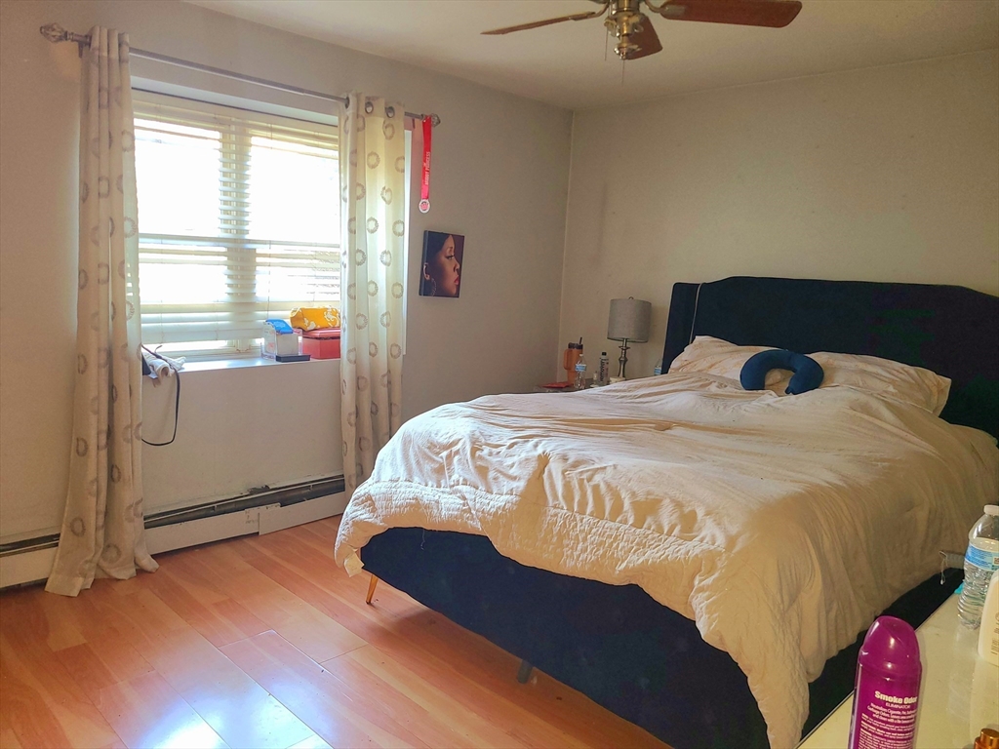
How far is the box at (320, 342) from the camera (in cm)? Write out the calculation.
Endpoints: (300, 343), (340, 343)
Actual size: about 21.6 cm
Size in the image = 340 - 300 = 40 px
Focal length: about 750 px
Depth = focal length * actual size / size in the image = 750 * 21.6 / 40 = 405.0 cm
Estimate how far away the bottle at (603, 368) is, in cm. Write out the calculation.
Endpoints: (605, 351), (602, 386)
Actual size: about 21.3 cm
Size in the image = sqrt((605 - 602)^2 + (386 - 351)^2) = 35 px
Depth = focal length * actual size / size in the image = 750 * 21.3 / 35 = 456.4 cm
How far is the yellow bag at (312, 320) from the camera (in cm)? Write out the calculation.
Endpoints: (289, 319), (340, 319)
Actual size: about 27.2 cm
Size in the image = 340 - 289 = 51 px
Depth = focal length * actual size / size in the image = 750 * 27.2 / 51 = 400.0 cm
